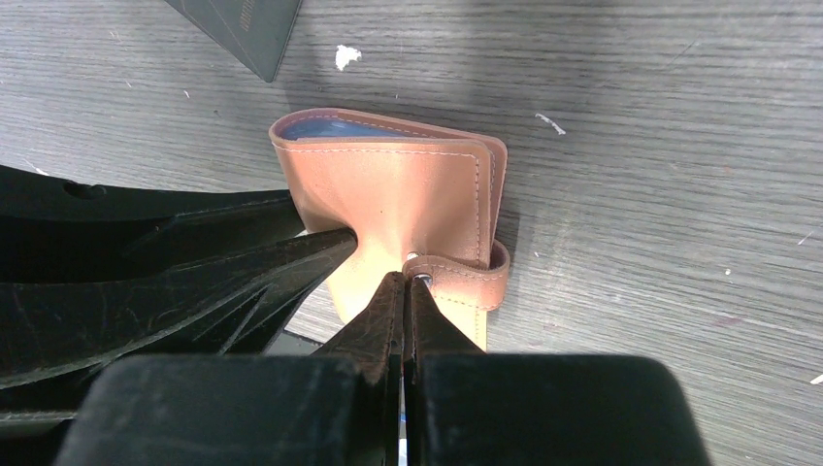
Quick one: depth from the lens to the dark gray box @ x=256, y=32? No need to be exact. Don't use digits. fourteen centimetres
